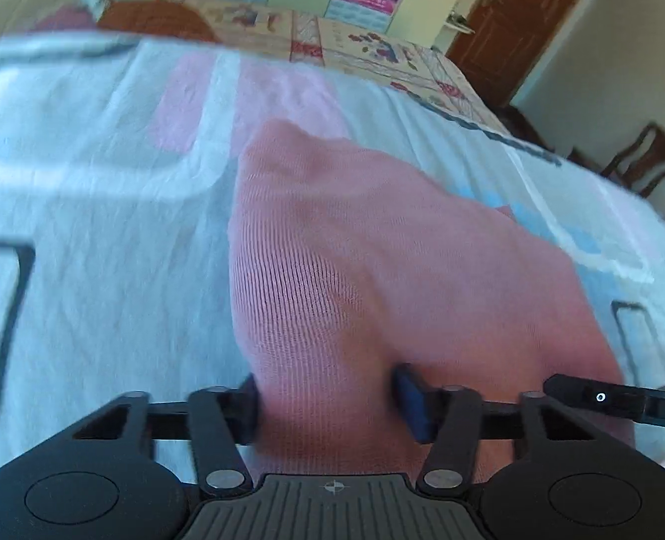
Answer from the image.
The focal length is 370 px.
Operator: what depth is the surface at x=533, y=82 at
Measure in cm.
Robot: 272.5 centimetres
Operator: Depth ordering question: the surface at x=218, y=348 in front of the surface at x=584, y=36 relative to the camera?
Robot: yes
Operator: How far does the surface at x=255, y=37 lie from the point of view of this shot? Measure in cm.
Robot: 107.9 centimetres
